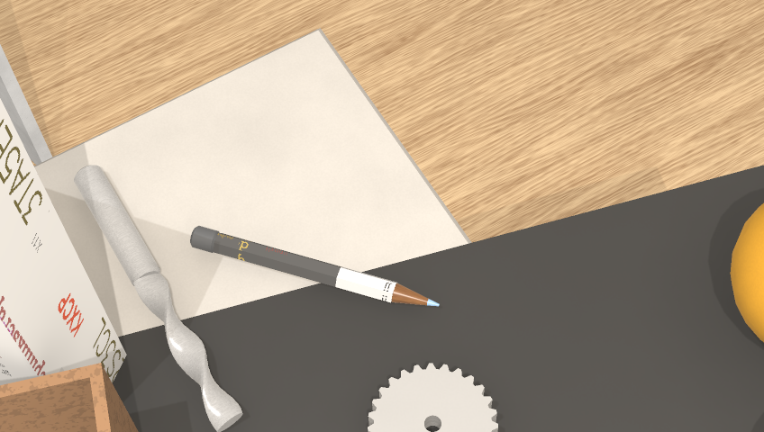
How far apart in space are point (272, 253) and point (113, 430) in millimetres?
120

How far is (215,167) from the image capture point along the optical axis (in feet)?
1.816

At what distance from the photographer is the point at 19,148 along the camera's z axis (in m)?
0.380

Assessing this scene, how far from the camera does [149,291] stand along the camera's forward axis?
20.38 inches

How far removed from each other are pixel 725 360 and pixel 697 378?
0.52 inches

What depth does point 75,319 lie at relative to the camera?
455mm

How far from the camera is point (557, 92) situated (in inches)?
62.64

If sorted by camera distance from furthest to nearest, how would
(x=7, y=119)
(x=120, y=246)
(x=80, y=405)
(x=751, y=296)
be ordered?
(x=120, y=246), (x=751, y=296), (x=80, y=405), (x=7, y=119)

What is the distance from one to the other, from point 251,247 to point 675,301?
0.165 m

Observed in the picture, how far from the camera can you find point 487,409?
48.8 cm

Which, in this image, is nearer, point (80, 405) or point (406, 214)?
point (80, 405)

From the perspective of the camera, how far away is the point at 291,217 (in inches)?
21.31

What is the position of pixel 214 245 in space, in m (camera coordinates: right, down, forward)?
(-0.065, 0.011, 0.527)

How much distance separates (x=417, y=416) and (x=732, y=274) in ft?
0.411

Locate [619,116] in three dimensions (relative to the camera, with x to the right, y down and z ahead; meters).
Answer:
(0.276, -0.116, 1.572)

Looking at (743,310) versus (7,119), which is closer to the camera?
(7,119)

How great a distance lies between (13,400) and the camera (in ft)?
1.413

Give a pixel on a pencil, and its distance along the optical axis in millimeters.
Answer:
(304, 267), 520 millimeters
